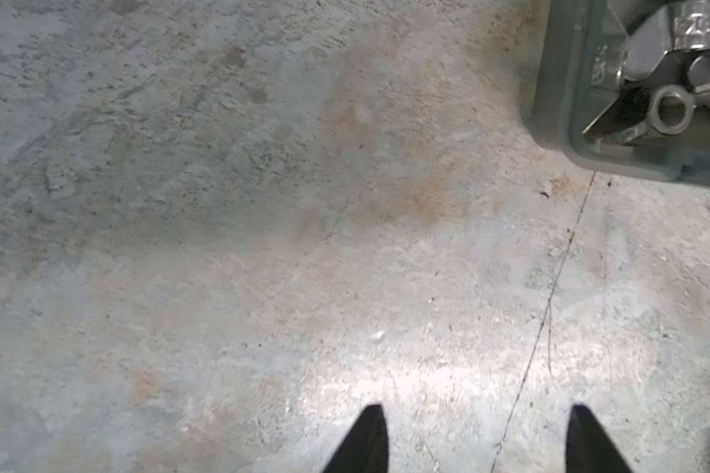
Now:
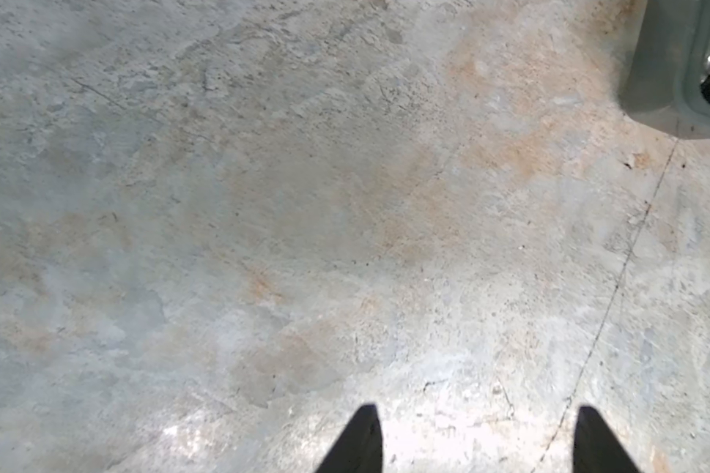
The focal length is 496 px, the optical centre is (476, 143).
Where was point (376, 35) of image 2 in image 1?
[236, 98]
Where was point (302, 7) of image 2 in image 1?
[144, 81]
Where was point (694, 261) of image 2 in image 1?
[628, 284]
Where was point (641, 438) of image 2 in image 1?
hidden
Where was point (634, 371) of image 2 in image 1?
[568, 406]
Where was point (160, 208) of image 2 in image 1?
[22, 323]
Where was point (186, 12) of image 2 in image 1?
[11, 109]
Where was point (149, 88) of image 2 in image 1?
out of view
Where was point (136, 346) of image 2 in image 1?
[23, 465]
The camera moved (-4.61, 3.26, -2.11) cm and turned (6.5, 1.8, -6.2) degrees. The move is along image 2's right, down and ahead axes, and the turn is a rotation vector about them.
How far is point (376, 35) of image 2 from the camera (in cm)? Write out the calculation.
Same point in image 1: (236, 98)
Lens distortion: small
Corrected for the turn = (236, 98) rotated by (-6.5, -1.8, 6.2) degrees = (222, 127)
Shift in x = 222 - 376 = -154 px
Pixels from centre = 222 - 476 = -254 px
Depth = (focal length · move right - pixels from centre · move ahead) / shift = (496 · (-4.61) - (-254) · (-2.11)) / (-154) = (-2286.56 - 535.94) / (-154) = -2822.5 / (-154) = 18.3 cm
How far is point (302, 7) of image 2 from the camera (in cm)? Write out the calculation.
Same point in image 1: (144, 81)
Lens distortion: small, but non-square pixels can throw off triangulation
Depth by eye ≈ 17.5 cm
